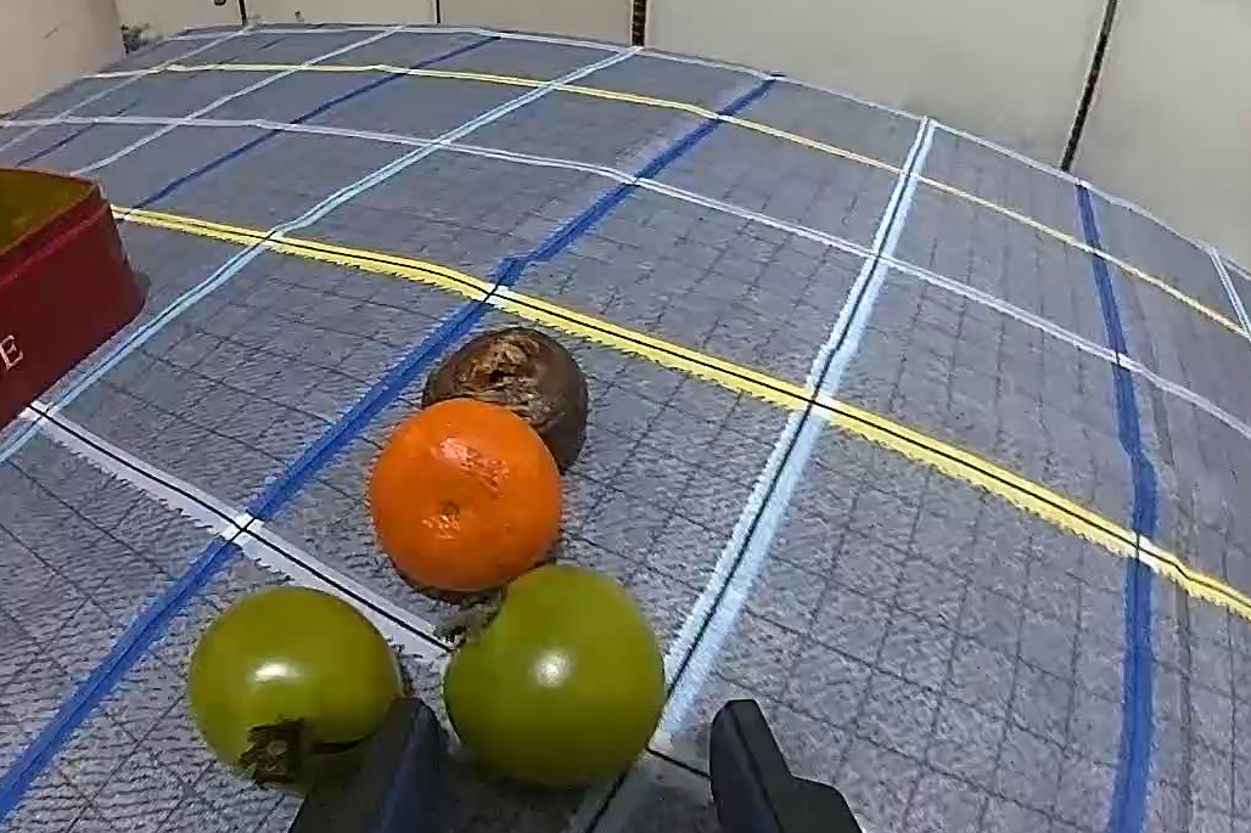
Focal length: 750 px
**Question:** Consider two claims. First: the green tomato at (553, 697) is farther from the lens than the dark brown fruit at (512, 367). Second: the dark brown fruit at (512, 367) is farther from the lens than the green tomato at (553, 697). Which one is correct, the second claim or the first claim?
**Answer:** the second claim

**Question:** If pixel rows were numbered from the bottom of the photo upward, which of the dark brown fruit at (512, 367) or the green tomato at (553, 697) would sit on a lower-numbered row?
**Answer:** the green tomato

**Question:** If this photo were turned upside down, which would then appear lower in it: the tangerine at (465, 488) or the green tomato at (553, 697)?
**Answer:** the tangerine

